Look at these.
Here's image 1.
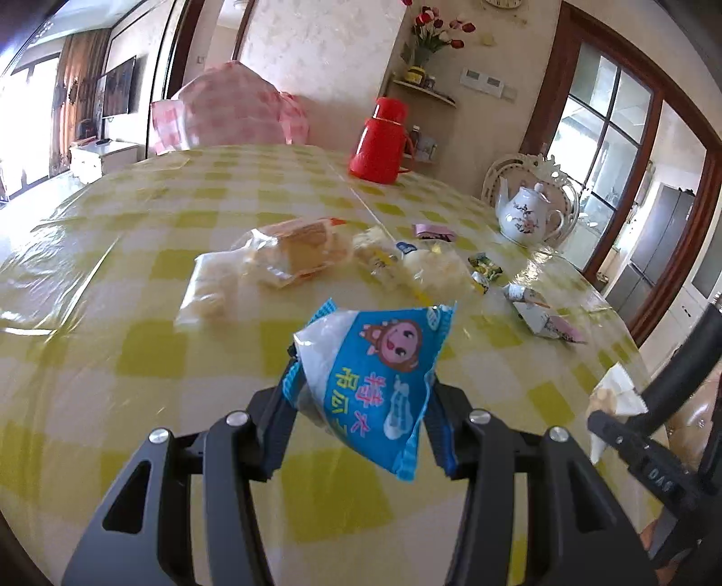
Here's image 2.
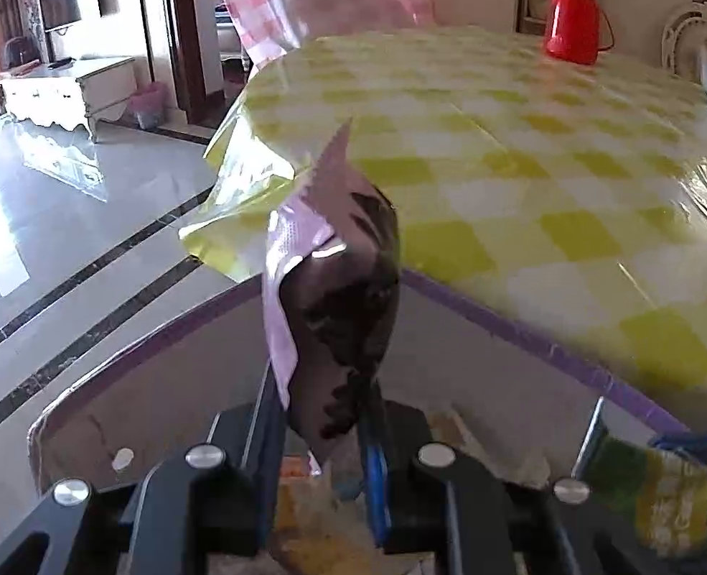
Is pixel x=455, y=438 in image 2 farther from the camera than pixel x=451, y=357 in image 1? yes
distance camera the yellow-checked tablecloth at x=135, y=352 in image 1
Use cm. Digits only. 15.2
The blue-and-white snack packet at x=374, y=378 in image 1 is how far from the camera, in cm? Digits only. 8.7
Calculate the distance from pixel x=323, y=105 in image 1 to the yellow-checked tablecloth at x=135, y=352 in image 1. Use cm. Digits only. 143.8
